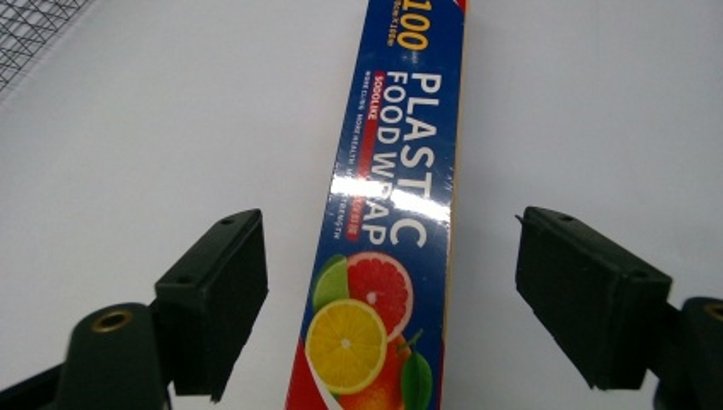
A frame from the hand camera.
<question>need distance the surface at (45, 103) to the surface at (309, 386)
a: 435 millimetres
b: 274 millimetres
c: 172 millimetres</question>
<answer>b: 274 millimetres</answer>
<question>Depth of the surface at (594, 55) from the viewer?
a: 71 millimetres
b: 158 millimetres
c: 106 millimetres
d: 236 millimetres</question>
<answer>d: 236 millimetres</answer>
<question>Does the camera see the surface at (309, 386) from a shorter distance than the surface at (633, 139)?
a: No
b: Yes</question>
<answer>b: Yes</answer>
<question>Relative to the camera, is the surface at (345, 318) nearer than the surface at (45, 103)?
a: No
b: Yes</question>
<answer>b: Yes</answer>
